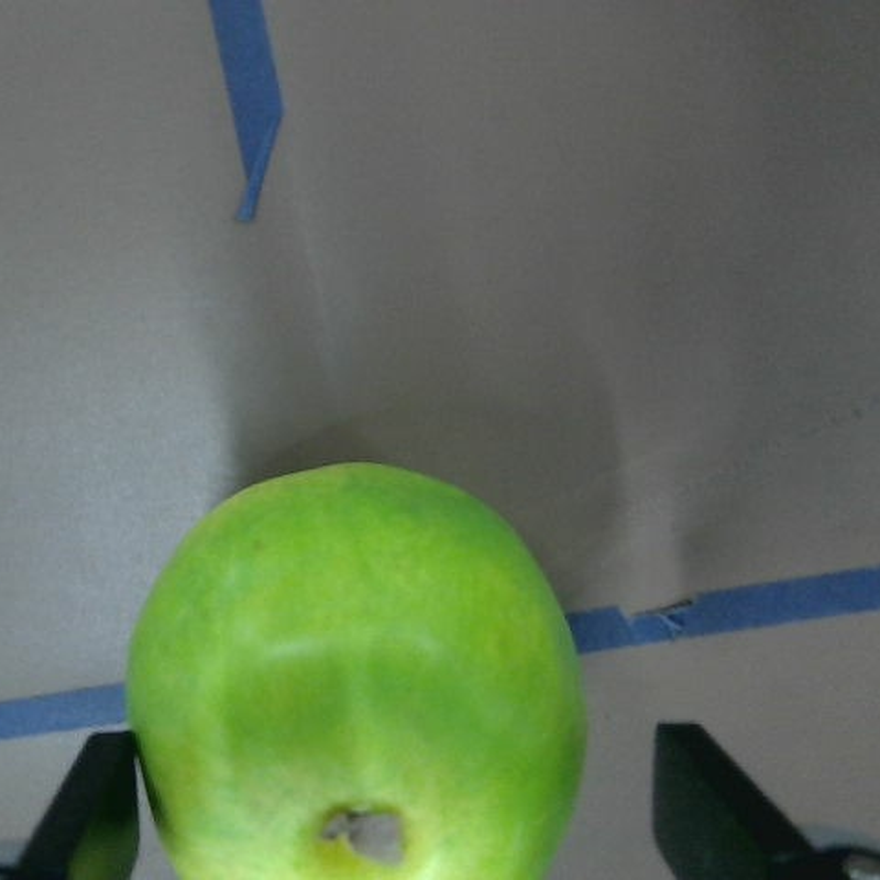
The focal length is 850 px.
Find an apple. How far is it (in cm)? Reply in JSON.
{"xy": [360, 642], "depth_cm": 12.2}
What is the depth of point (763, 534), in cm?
17.4
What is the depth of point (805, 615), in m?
0.177
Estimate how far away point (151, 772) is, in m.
0.135
